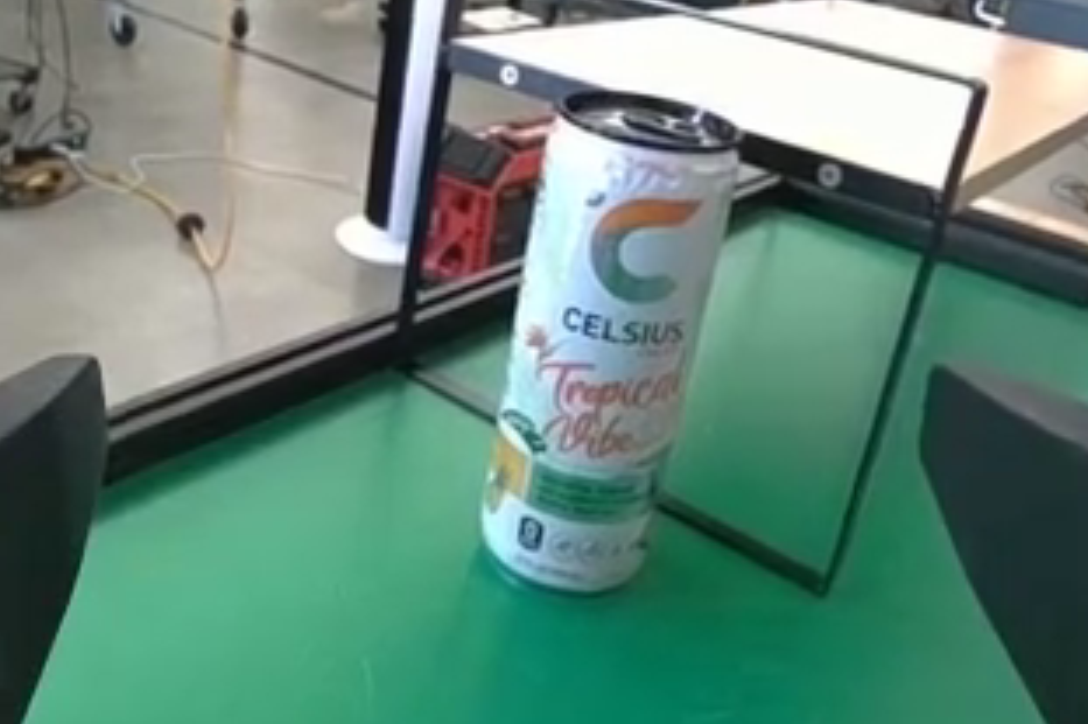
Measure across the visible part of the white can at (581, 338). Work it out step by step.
Real span ≈ 5.4 cm
Opposite edges: (516, 326), (692, 359)
Apparent span = √((692 - 516)² + (359 - 326)²) = 179 px
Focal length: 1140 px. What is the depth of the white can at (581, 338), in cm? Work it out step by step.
Distance = focal length × real span / apparent span = 1140 × 5.4 / 179 = 34.4 cm
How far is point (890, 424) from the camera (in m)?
0.501
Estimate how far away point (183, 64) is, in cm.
369.3
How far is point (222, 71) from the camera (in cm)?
366.6
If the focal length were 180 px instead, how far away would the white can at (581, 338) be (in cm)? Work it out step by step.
Distance = focal length × real span / apparent span = 180 × 5.4 / 179 = 5.4 cm
